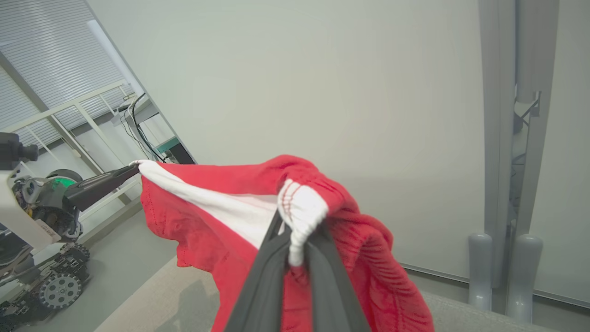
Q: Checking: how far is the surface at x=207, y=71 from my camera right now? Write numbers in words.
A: Five hundred sixty-seven millimetres
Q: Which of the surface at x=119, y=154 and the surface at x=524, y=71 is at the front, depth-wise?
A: The surface at x=524, y=71
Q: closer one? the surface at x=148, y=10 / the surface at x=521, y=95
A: The surface at x=521, y=95
